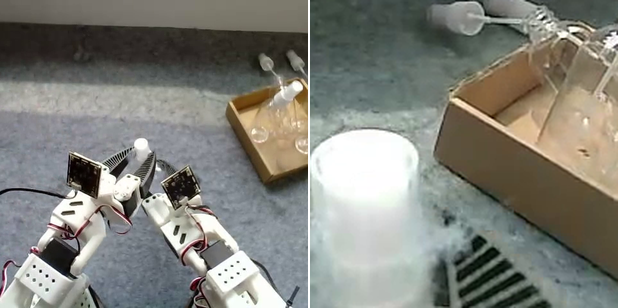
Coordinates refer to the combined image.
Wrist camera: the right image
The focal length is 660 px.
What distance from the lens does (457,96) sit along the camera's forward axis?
14.29 inches

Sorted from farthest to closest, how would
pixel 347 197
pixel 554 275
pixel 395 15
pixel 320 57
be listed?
pixel 395 15
pixel 320 57
pixel 554 275
pixel 347 197

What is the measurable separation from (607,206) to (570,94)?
0.06 metres

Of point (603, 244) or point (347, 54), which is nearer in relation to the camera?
point (603, 244)

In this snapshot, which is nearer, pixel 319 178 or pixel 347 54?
pixel 319 178

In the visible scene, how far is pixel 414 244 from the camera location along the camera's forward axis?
0.11 metres

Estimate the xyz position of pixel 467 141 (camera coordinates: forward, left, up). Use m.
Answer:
(0.353, -0.002, 0.007)

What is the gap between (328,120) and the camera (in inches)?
14.61

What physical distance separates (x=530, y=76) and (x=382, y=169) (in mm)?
348

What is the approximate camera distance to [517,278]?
0.337ft

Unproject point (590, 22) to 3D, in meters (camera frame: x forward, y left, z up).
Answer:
(0.571, -0.103, 0.109)

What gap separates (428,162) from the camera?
0.37m

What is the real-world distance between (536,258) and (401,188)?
23.6 cm

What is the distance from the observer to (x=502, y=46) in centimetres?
49.9

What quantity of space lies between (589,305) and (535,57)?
174 millimetres

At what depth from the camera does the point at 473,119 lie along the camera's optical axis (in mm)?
346

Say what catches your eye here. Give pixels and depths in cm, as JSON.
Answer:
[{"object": "cardboard box", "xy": [568, 210], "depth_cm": 33.7}]

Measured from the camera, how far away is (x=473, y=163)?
358 millimetres
